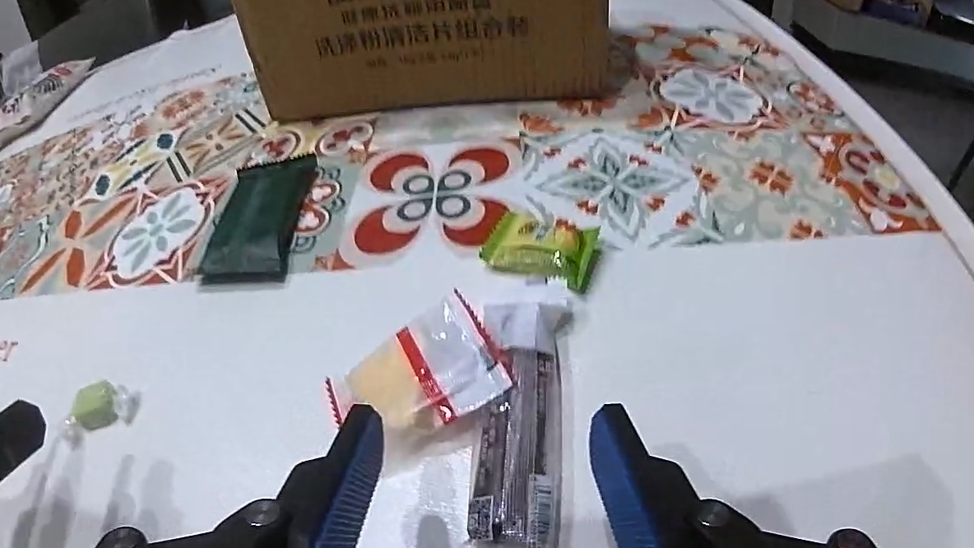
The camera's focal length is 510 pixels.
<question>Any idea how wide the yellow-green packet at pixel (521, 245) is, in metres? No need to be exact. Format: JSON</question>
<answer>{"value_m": 0.02}</answer>
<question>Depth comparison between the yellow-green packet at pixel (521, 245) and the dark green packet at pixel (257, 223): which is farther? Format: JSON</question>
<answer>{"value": "dark green packet"}</answer>
